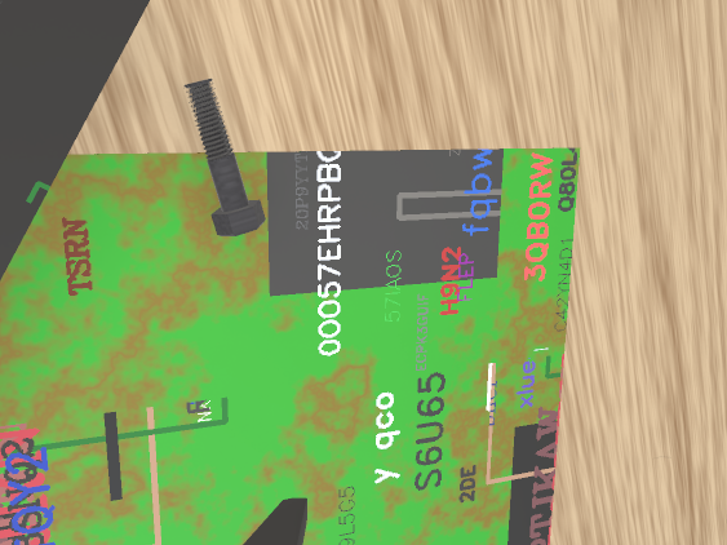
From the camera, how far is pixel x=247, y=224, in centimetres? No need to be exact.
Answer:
21
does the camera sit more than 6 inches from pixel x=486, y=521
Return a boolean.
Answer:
True
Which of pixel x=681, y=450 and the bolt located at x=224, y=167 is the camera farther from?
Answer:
pixel x=681, y=450
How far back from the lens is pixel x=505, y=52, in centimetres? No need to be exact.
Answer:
24
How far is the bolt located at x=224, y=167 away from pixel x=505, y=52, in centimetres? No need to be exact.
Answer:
10
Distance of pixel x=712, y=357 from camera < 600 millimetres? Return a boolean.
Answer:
True
